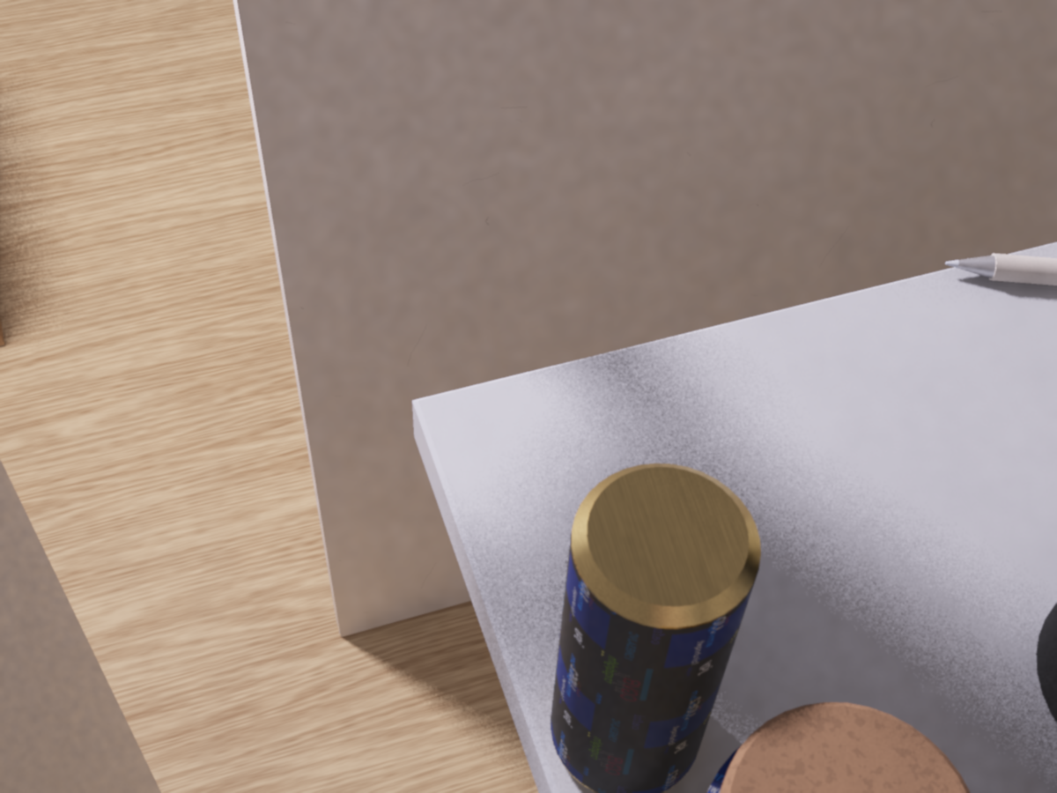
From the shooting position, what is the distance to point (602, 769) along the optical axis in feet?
1.488

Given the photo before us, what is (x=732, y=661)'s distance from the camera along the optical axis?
1.662ft

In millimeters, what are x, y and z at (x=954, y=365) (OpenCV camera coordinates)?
(183, -13, 594)

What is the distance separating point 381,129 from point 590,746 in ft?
1.882

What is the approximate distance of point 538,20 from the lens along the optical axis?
2.939ft

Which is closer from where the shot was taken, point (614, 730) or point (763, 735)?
point (763, 735)

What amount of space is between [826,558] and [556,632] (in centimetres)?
11.0

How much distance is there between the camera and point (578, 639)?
403 millimetres

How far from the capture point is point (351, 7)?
2.757ft

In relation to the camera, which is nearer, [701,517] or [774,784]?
[774,784]

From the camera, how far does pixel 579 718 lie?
0.437m

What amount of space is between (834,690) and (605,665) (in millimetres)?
139

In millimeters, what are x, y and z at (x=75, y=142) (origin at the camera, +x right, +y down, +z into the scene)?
(-621, -348, 1893)

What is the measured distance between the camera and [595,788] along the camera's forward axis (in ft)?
1.534

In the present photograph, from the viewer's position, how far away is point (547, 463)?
556 mm

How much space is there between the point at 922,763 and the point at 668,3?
0.661 m

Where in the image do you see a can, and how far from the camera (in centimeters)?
(648, 624), 36.9 centimeters

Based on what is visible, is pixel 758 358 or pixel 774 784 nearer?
pixel 774 784
